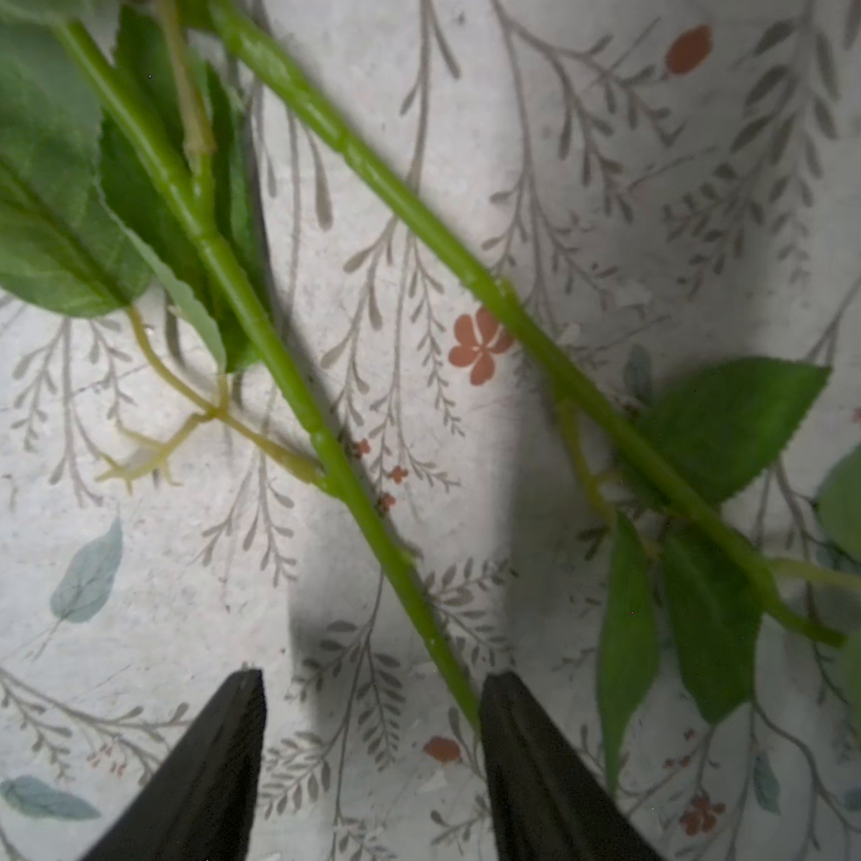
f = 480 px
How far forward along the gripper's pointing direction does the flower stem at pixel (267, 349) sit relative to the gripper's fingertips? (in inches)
roughly 1 inch
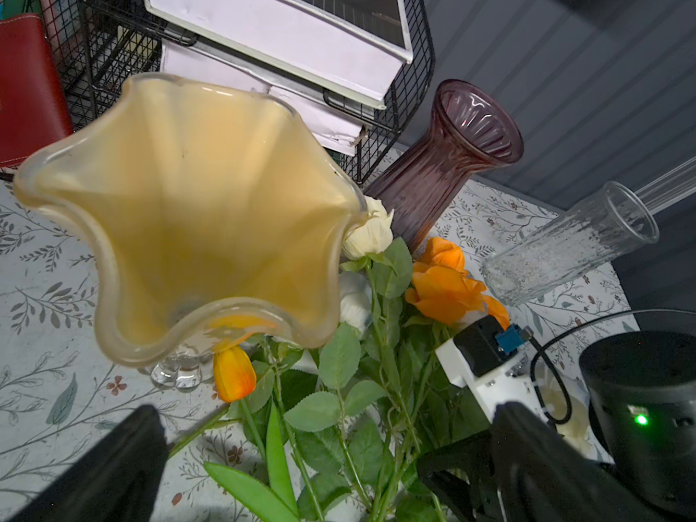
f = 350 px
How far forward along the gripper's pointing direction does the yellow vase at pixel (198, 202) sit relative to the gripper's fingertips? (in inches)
roughly 6 inches
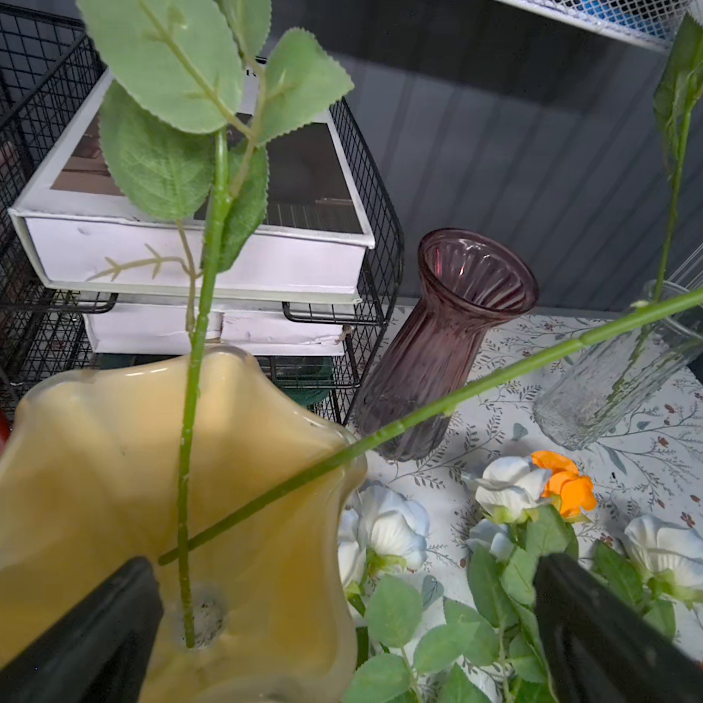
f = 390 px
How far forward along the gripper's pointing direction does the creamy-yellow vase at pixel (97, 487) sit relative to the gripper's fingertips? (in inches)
roughly 3 inches
